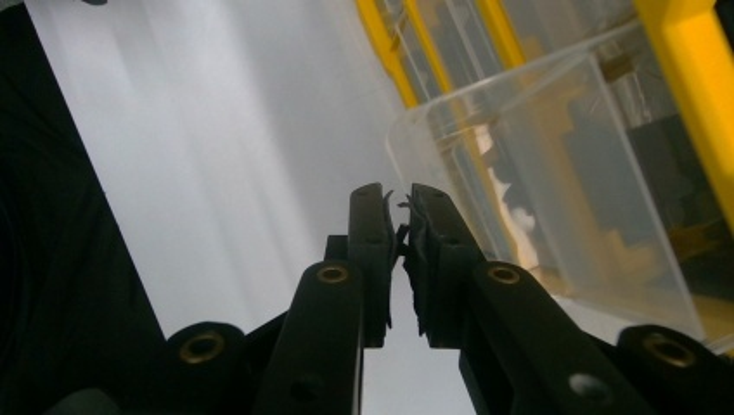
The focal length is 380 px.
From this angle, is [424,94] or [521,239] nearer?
[521,239]

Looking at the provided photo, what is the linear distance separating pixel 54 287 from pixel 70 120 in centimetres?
19.4

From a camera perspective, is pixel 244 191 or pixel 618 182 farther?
pixel 244 191

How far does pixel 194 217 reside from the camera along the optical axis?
40.1 centimetres

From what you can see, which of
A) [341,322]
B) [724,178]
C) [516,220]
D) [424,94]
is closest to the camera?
[341,322]

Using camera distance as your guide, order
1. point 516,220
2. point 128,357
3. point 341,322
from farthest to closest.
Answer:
point 128,357 > point 516,220 > point 341,322

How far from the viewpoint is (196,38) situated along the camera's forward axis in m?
0.407

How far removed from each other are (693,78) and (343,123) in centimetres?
33.1

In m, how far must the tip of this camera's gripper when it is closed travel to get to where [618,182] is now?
0.096

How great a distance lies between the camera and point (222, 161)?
0.406 m

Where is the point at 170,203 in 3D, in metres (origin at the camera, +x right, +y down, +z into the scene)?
(-0.208, -0.004, 0.398)

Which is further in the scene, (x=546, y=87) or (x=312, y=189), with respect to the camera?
(x=312, y=189)

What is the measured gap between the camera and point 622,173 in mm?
141

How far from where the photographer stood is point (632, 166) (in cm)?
13.4

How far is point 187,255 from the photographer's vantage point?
1.307 ft

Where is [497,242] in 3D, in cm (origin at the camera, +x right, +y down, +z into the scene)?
(11.5, 3.1, 32.9)

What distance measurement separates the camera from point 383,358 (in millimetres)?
417

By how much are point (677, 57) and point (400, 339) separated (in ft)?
1.189

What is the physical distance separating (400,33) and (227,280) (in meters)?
0.304

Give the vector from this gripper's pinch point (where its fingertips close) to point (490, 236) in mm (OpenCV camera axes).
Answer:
(101, 19, 221)

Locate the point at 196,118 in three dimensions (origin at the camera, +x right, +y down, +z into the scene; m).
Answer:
(-0.183, -0.096, 0.405)

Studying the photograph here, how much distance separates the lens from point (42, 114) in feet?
1.415

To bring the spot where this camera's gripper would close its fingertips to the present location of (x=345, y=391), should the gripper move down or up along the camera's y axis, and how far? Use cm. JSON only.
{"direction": "down", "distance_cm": 1.8}

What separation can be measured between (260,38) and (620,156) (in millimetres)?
387

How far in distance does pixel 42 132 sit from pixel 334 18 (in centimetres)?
36.3

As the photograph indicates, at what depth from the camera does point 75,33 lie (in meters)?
0.394

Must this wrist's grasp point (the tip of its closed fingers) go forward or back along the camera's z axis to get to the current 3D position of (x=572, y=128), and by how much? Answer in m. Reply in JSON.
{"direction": "forward", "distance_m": 0.051}
